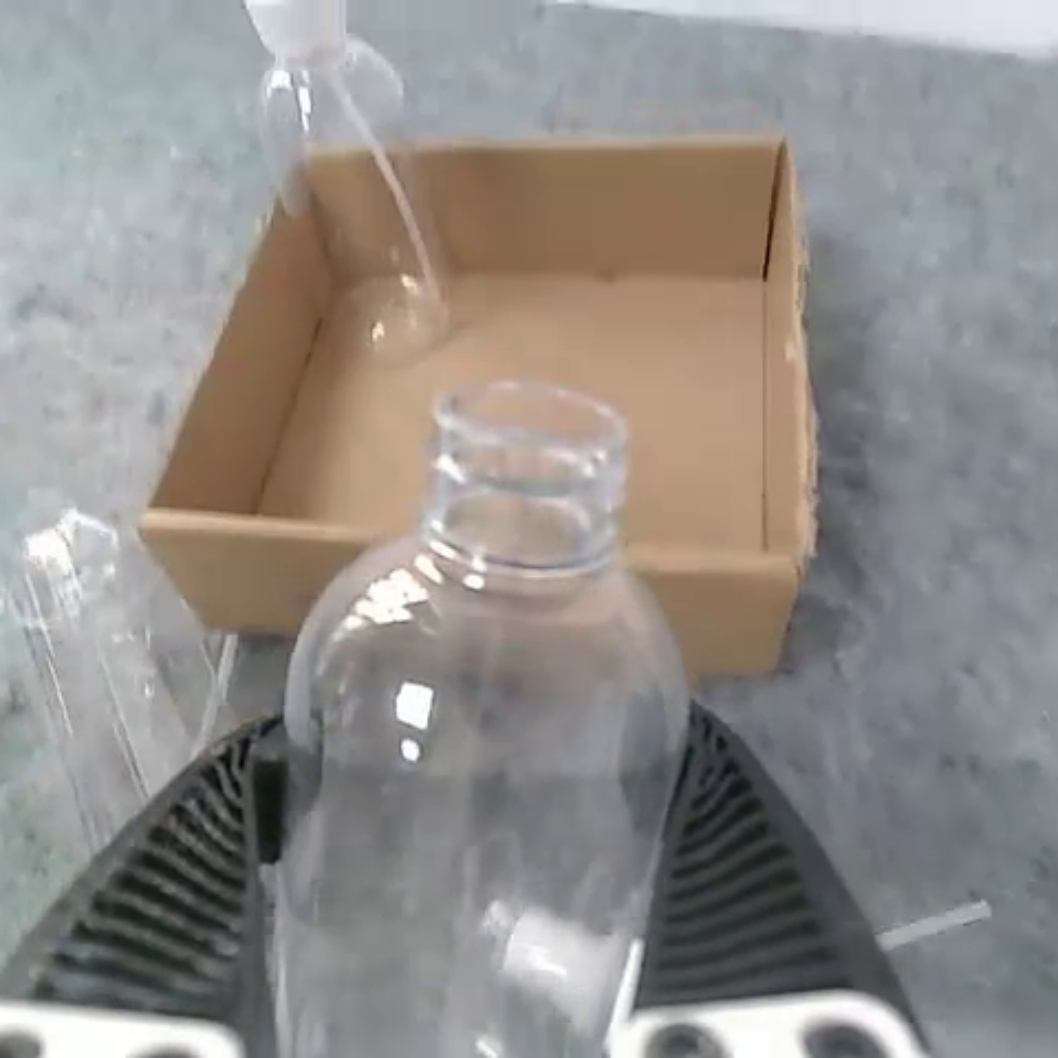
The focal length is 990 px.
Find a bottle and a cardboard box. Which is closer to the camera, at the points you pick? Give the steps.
Bottle: pixel (333, 93), depth: about 27.7 cm
Cardboard box: pixel (631, 274), depth: about 34.1 cm
Depths: 27.7 < 34.1
Answer: bottle
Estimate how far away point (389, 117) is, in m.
0.29
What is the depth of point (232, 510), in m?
0.29
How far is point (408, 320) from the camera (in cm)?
34.0
